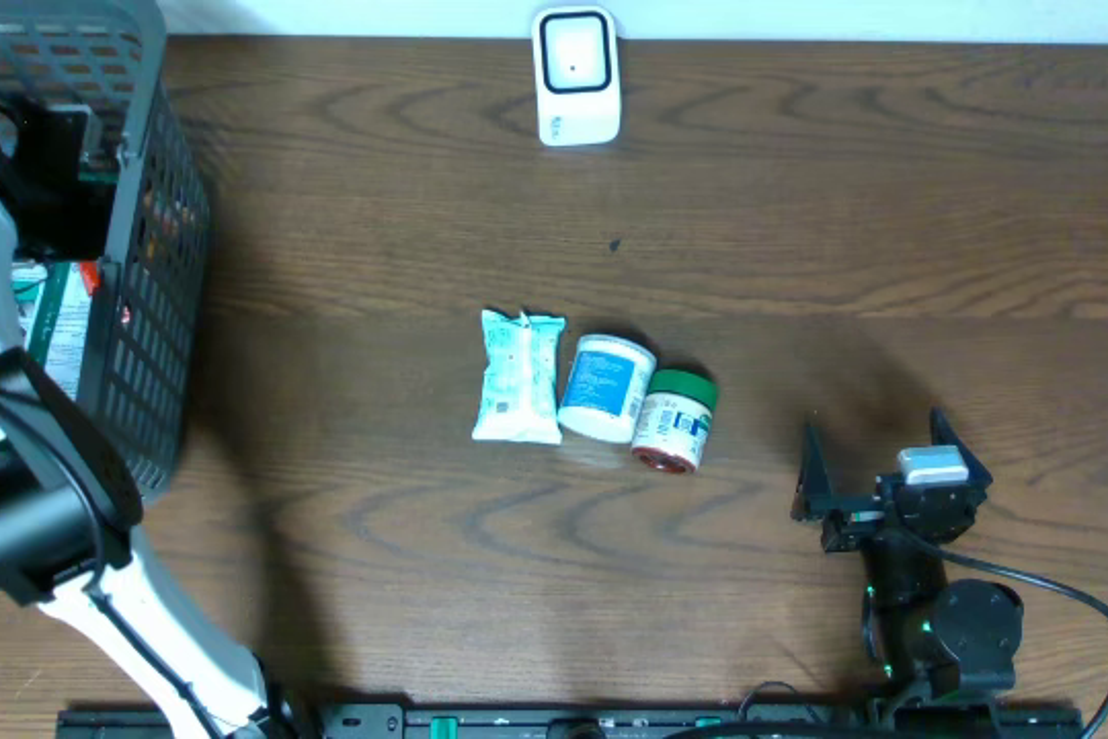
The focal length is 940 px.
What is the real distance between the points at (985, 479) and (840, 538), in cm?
11.5
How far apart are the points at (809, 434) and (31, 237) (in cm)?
62.8
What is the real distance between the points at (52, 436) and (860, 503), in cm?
54.3
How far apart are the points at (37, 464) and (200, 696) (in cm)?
22.1
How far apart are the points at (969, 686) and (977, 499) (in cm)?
18.0
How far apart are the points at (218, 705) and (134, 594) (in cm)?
12.8
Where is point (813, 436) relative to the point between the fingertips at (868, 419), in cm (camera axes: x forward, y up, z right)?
-1.5, -1.2, -5.0
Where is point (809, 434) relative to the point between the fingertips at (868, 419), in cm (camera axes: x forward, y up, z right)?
-1.2, -1.1, -5.2
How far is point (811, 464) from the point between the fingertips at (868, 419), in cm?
7.6
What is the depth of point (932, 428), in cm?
75.7
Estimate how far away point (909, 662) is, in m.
0.660
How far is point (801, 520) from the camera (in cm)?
73.7
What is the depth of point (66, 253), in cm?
78.4
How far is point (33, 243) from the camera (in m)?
0.731
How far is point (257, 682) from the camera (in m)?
0.692
